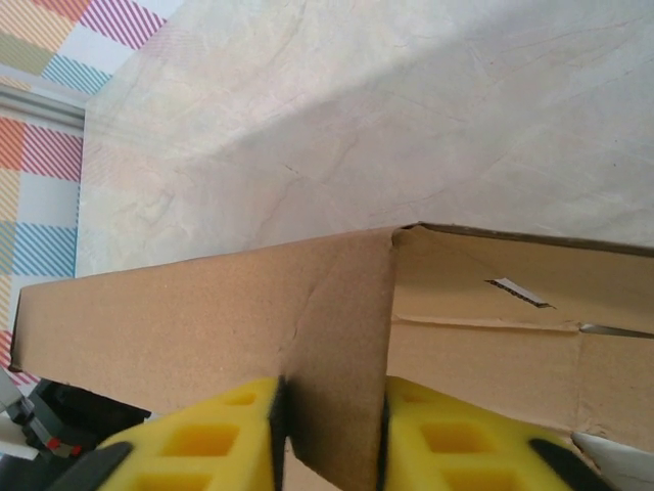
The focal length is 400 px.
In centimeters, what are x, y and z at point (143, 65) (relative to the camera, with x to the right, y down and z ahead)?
(-24.4, -24.7, 54.3)

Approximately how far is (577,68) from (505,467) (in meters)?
0.207

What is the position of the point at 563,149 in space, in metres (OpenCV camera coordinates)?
(0.118, -0.048, 0.195)

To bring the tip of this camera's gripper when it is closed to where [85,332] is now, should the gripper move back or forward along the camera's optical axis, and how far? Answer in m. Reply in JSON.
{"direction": "forward", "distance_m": 0.085}

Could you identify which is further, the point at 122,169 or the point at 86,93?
the point at 86,93

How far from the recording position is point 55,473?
0.790ft

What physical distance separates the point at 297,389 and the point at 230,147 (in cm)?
33.4

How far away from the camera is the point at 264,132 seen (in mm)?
354

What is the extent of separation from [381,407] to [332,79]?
27.8 cm

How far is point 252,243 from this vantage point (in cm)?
35.0

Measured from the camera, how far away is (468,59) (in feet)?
0.761

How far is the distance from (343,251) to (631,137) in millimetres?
170

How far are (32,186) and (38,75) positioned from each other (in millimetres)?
182

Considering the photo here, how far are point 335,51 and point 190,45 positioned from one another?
0.782ft

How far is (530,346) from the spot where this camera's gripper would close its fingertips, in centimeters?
14.2

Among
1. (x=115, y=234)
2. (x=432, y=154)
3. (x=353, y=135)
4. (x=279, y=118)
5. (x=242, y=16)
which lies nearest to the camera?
(x=432, y=154)

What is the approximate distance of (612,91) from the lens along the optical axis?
18.4 centimetres

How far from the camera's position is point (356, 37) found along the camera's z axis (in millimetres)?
292

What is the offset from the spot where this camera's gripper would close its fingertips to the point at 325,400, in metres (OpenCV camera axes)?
(-0.001, -0.003, -0.009)

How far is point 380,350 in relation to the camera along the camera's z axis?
76mm

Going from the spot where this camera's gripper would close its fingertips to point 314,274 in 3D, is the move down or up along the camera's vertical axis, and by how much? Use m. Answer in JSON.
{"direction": "up", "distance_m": 0.029}

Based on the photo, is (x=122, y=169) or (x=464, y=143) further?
(x=122, y=169)

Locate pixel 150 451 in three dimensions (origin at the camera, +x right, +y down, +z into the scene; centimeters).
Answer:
(-2.6, 3.1, 6.1)

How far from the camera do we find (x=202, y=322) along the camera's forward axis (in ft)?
0.394

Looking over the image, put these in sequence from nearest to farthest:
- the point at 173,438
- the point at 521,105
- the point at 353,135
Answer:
the point at 173,438, the point at 521,105, the point at 353,135

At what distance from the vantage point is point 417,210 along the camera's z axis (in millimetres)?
246

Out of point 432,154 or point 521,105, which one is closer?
point 521,105
